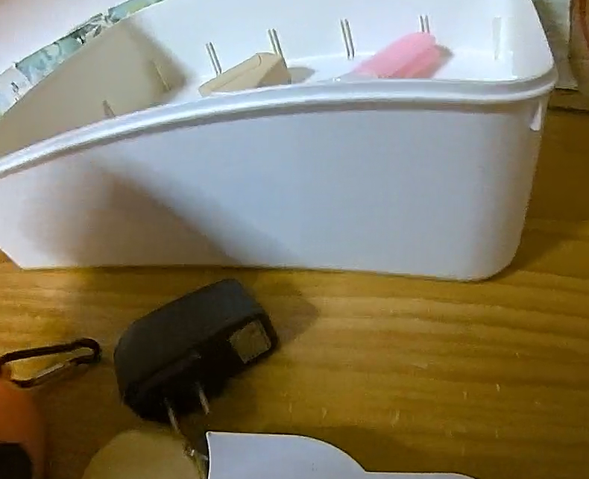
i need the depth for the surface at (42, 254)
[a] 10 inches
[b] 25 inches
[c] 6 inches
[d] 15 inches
[a] 10 inches
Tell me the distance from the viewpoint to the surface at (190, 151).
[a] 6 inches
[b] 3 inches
[a] 6 inches
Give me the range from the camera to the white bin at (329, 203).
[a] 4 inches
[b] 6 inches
[b] 6 inches
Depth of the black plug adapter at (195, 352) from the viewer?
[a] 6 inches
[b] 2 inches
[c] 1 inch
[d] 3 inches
[a] 6 inches
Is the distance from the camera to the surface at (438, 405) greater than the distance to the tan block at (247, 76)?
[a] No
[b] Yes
[a] No
